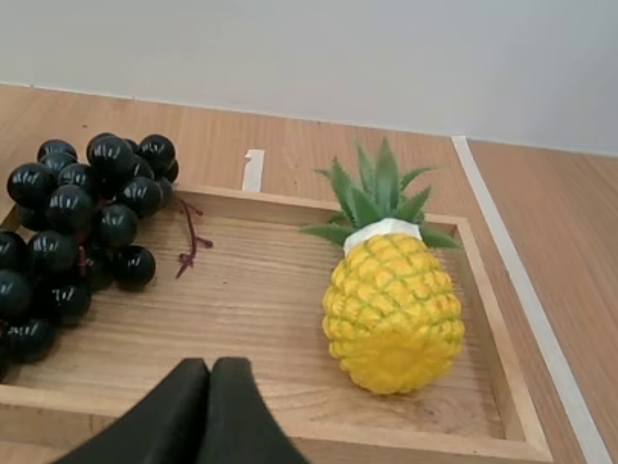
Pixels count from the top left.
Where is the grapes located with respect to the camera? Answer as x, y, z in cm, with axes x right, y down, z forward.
(-9.5, 1.4, 25.1)
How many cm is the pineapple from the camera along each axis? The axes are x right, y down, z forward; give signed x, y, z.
(4.2, 3.3, 22.8)
